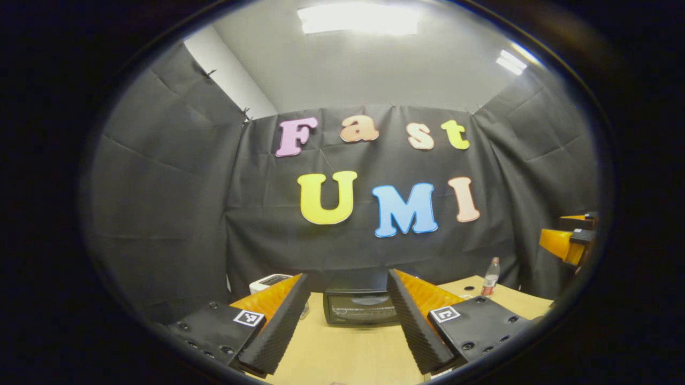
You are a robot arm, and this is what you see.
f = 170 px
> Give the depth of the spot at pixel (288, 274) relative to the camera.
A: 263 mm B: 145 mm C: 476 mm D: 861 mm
D
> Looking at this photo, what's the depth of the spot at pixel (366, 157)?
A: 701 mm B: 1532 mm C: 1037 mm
C
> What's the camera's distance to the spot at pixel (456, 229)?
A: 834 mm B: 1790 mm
A
